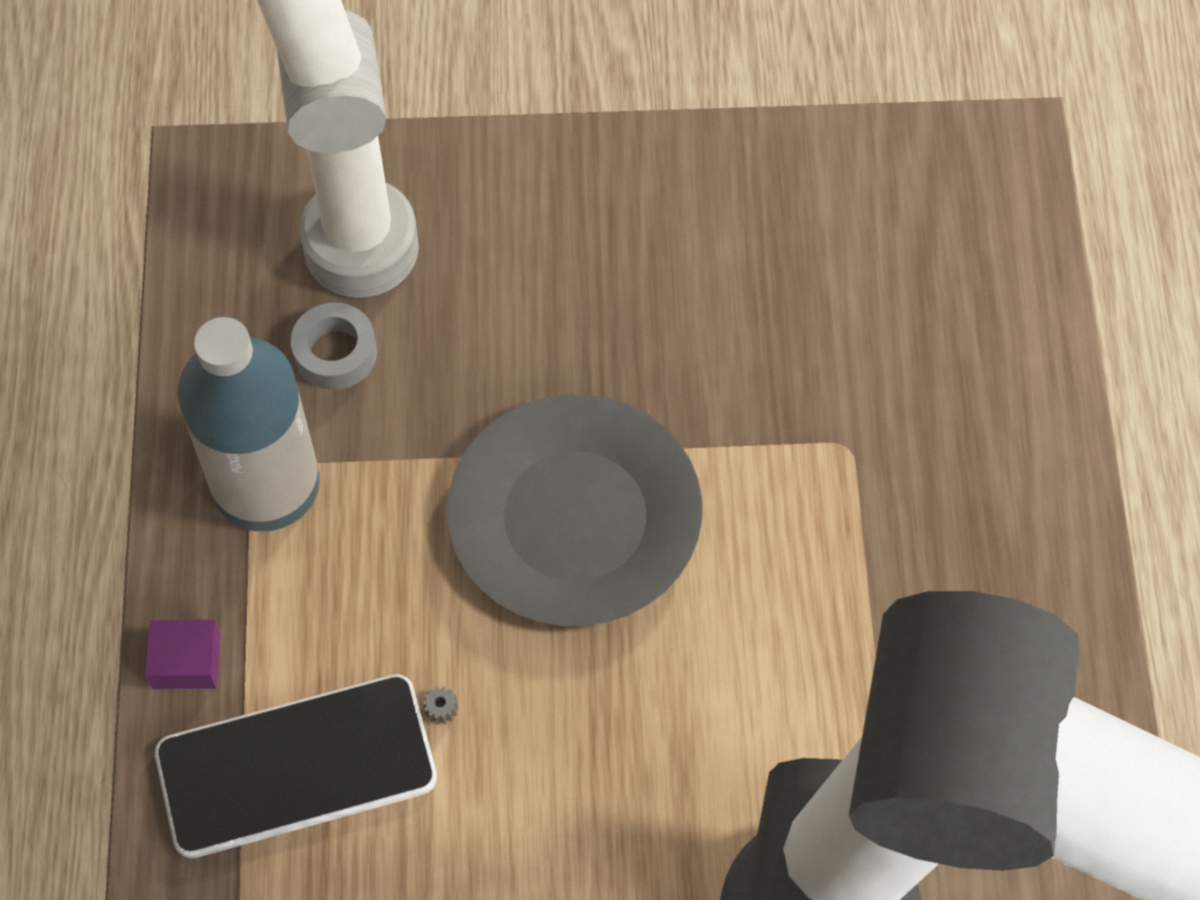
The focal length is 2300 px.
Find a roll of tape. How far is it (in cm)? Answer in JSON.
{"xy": [325, 324], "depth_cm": 146.5}
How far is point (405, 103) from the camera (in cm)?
240.7
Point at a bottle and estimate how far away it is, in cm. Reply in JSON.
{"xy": [248, 427], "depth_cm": 129.6}
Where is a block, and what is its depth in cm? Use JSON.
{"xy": [183, 654], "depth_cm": 135.3}
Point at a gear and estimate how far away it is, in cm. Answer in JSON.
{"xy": [438, 699], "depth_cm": 135.6}
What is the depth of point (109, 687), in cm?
212.2
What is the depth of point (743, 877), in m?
1.279
